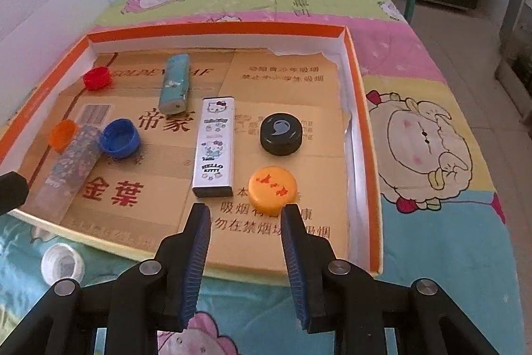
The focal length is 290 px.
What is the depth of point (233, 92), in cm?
24.4
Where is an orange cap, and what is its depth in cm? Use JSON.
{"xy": [272, 187], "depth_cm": 17.0}
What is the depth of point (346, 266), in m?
0.08
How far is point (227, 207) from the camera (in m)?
0.18
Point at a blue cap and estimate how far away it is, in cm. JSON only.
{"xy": [120, 140], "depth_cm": 20.8}
